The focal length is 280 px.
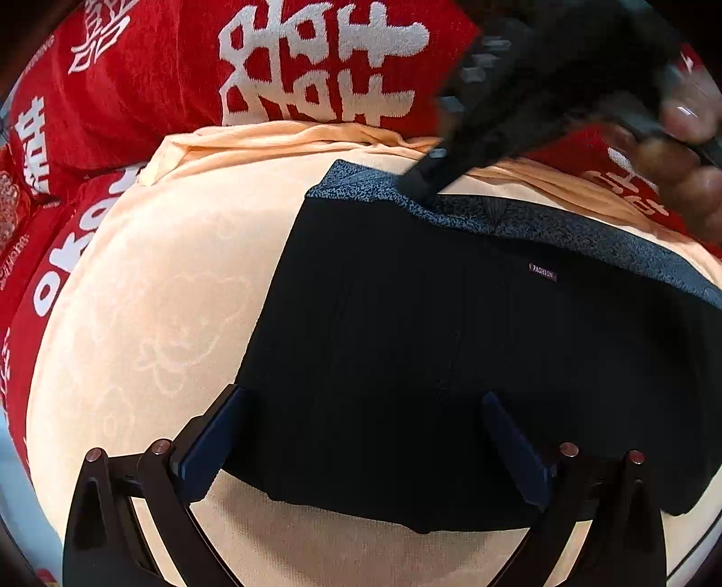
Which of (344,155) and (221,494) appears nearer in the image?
(221,494)

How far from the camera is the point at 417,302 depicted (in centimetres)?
16.9

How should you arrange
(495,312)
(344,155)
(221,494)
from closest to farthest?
(221,494)
(495,312)
(344,155)

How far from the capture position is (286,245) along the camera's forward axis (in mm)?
186

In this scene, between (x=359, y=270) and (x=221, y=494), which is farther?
(x=359, y=270)

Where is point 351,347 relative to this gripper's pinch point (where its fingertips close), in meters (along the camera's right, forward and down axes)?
(-0.006, 0.029, -0.012)

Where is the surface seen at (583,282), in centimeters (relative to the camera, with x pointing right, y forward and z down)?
(15.4, 14.7, -1.8)

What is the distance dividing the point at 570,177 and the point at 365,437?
0.30m

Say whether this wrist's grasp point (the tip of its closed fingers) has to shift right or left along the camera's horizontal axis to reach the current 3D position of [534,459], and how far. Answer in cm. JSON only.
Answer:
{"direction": "right", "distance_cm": 5.5}

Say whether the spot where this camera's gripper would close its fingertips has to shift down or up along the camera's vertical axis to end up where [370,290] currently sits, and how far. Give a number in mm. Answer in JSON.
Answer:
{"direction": "up", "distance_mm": 46}

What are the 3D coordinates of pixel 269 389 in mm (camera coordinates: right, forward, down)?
(-53, 150, 47)

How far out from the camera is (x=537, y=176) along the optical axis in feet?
0.69

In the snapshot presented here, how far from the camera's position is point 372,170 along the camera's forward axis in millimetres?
187

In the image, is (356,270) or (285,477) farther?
(356,270)

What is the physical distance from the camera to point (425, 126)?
21.8cm

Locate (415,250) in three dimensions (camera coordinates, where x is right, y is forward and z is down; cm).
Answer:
(3.5, 17.7, -3.8)

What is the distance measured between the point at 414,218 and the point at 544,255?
0.303 ft

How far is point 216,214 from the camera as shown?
20.0 cm

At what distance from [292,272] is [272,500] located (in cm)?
14.1

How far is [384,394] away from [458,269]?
0.302ft

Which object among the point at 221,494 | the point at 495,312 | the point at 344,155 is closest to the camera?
the point at 221,494

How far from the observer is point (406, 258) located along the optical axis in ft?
0.58

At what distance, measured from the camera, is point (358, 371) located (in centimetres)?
15.3

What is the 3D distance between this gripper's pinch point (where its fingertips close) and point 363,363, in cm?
2.5

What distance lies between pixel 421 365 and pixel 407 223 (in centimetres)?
9.1

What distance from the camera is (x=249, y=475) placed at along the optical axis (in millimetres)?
124

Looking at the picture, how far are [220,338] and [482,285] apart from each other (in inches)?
6.64
